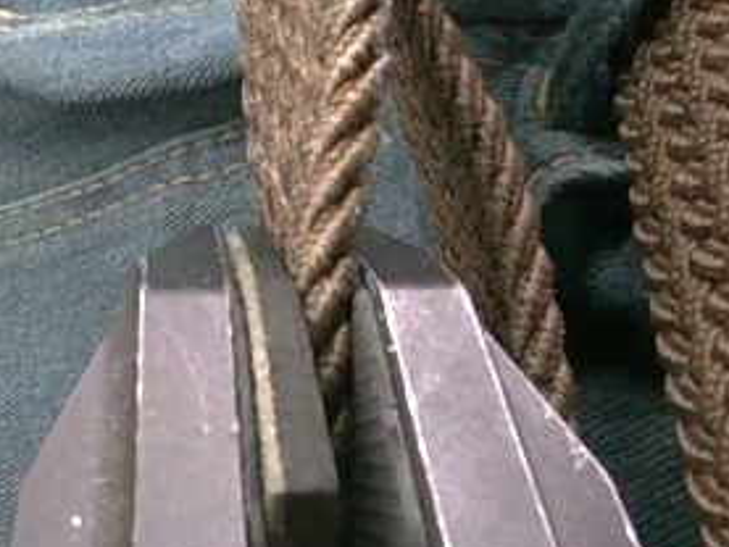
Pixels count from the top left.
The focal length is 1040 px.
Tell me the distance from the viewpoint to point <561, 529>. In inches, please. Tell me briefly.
That's 2.6 inches.
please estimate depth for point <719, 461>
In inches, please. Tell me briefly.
Roughly 4.0 inches.
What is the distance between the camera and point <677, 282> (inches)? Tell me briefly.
The camera is 4.3 inches from point <677, 282>.
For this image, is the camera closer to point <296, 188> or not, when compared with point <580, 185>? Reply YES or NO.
YES
